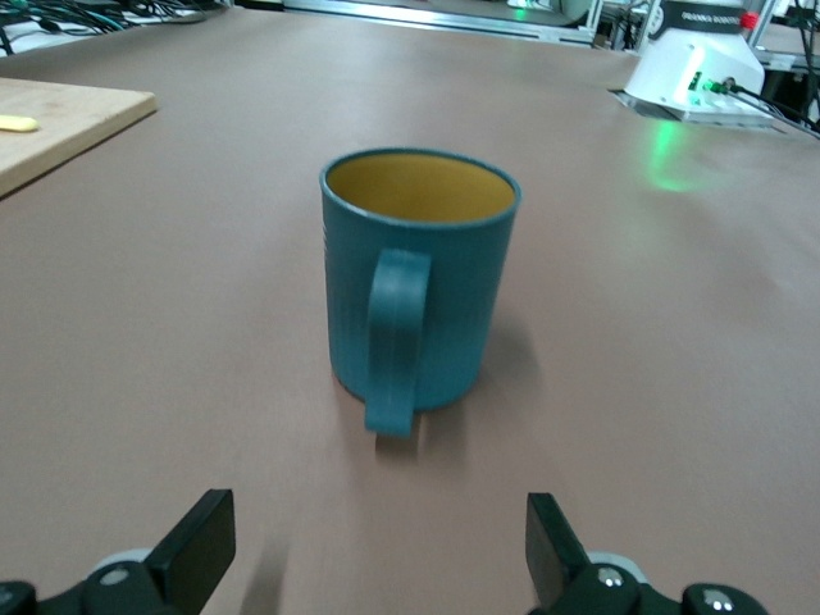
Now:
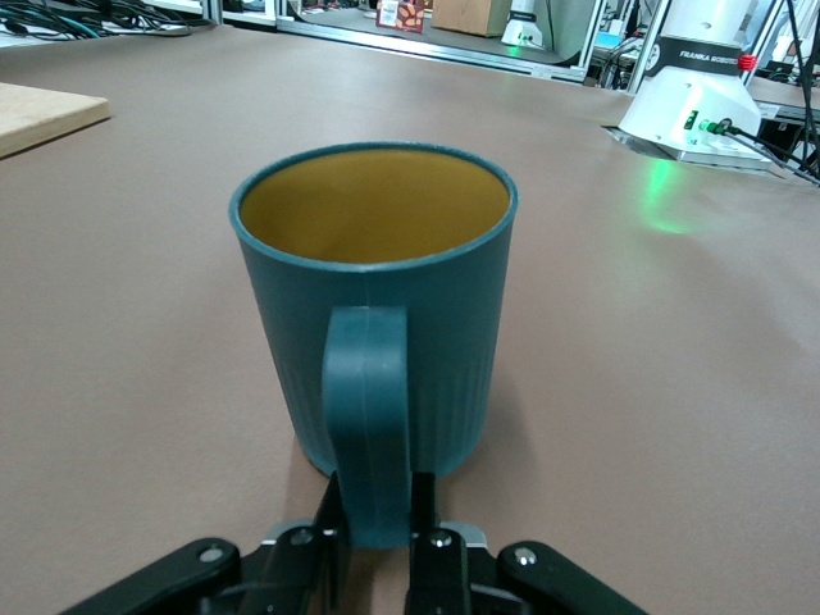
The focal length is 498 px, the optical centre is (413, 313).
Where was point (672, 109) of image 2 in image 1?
[675, 71]
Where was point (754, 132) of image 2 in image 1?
[756, 90]
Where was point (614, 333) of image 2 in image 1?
[614, 279]
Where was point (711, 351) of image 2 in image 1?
[697, 291]
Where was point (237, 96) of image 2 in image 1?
[263, 81]
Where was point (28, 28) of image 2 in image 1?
[60, 25]
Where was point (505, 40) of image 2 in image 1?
[511, 3]
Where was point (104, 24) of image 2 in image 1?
[125, 15]
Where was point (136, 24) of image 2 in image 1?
[153, 13]
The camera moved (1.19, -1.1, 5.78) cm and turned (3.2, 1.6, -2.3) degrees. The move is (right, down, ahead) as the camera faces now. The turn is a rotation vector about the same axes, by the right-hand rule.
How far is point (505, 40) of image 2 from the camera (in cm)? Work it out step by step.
In image 1: (511, 3)
Lens distortion: small
Corrected for the turn = (511, 3) rotated by (-3.2, -1.6, 2.3) degrees = (505, 46)
Disparity in y = 46 - 40 = 6 px, too small to triangulate
Depth ≈ 232.0 cm
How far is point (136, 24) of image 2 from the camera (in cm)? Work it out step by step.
In image 1: (153, 13)
Lens distortion: small
Corrected for the turn = (153, 13) rotated by (-3.2, -1.6, 2.3) degrees = (155, 36)
Disparity in x = 155 - 136 = 19 px
Pixels from centre = 155 - 413 = -258 px
Depth = (focal length * move right - pixels from centre * move ahead) / disparity = (498 * 1.19 - (-258) * 5.78) / 19 = (592.62 - (-1491.24)) / 19 = 2083.86 / 19 = 109.7 cm
